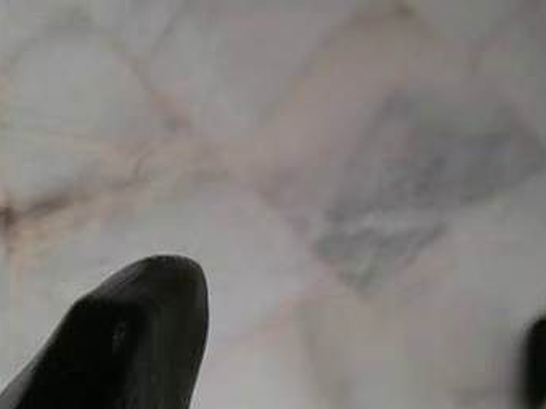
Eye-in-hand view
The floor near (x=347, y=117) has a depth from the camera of 69.6 centimetres.
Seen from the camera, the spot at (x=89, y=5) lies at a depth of 79.4 centimetres.
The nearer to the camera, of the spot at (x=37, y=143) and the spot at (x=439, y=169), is the spot at (x=439, y=169).
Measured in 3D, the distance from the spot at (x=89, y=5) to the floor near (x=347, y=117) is 33.7 centimetres.
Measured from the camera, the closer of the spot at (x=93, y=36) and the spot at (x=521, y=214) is the spot at (x=521, y=214).
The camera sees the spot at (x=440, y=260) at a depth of 66.2 centimetres.
